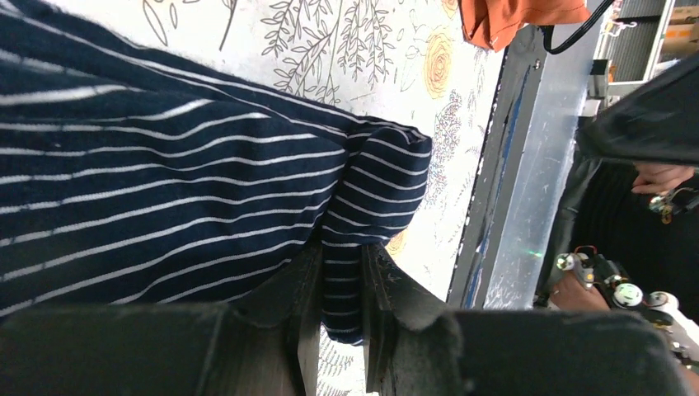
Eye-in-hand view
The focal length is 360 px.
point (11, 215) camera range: 7.1 centimeters
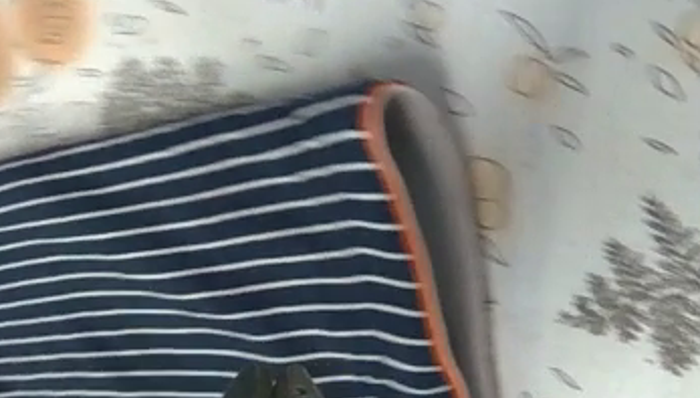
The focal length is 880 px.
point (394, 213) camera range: 19.0 centimeters
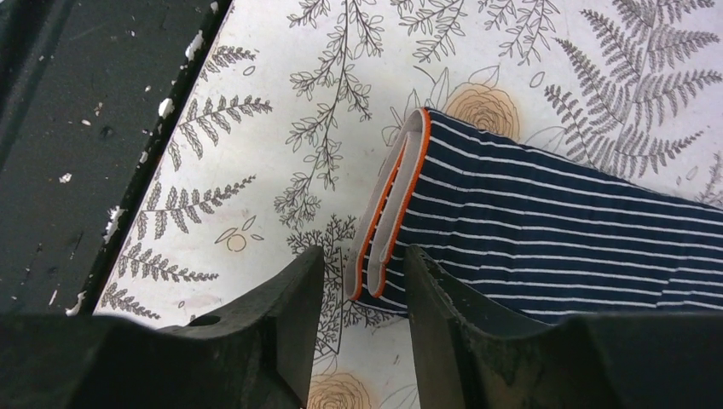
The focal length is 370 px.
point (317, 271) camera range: 13.0 centimeters
